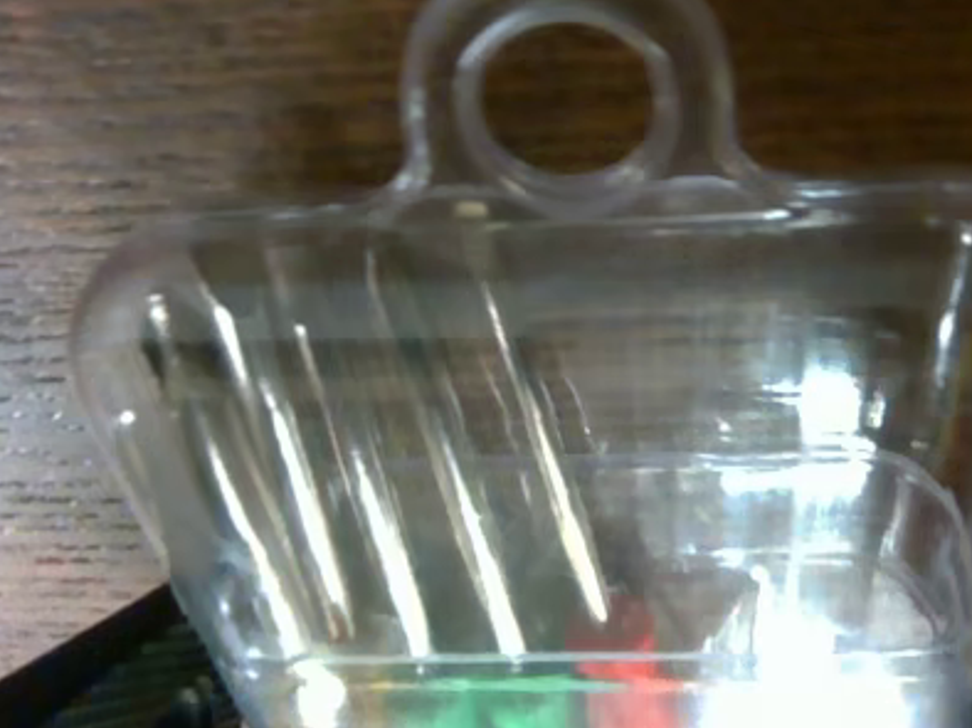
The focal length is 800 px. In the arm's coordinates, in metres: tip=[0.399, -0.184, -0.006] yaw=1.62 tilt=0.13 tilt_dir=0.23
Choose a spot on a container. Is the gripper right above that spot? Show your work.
Container: at (590, 445)
Spot straight below the gripper: (595, 582)
Error right in the image ≈ 0.000 m
Error up in the image ≈ 0.027 m
Image right, in the arm's axes = (cos(yaw), sin(yaw)) = (cos(1.62), sin(1.62)) = (-0.049, 0.999)
Image up, in the arm's axes = (-sin(yaw), cos(yaw)) = (-0.999, -0.049)
Move = error right × image right + error up × image up = 0.000 × (-0.049, 0.999) + 0.027 × (-0.999, -0.049) = (-0.027, -0.001) m
Goal = tip + move = (0.399, -0.184) + (-0.027, -0.001) = (0.372, -0.185) m
Distance to move = √((-0.027)² + (-0.001)²) = 0.027 m
Lined up (within 0.02 m)? 0.027 ≥ 0.02, so no
